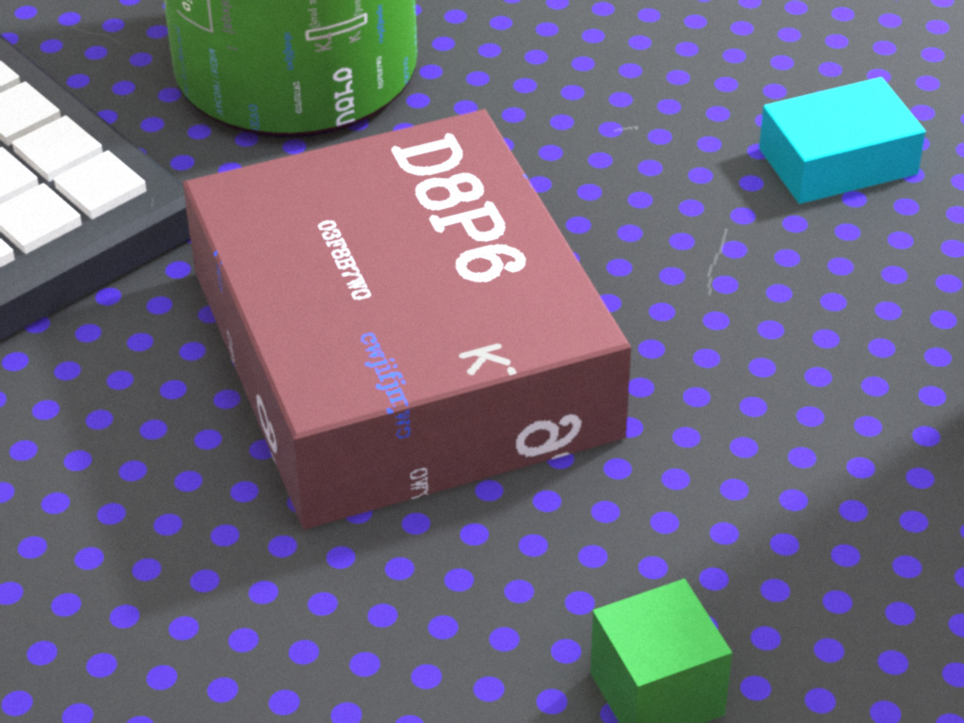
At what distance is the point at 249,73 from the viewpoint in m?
0.550

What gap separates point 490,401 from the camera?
1.523ft

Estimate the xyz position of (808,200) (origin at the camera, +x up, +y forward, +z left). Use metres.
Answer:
(0.041, 0.547, -0.083)

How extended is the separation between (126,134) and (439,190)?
10.8 cm

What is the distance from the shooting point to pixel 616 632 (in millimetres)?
425

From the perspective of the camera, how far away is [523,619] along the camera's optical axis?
453 mm

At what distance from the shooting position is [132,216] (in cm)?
52.5

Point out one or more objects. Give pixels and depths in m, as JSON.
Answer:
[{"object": "block", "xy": [841, 140], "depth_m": 0.542}]

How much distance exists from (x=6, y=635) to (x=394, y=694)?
0.083 metres

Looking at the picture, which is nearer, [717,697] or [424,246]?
[717,697]

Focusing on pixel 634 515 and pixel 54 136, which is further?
pixel 54 136

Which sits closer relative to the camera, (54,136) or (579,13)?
(54,136)

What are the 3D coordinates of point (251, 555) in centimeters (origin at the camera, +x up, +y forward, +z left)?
(-4.2, 46.6, 5.0)

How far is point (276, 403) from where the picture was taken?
0.460m

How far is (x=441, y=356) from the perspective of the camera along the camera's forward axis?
46.6cm

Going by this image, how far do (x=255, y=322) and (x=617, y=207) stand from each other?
0.115m

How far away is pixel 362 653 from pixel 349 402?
2.08 inches

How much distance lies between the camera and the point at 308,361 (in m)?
0.466
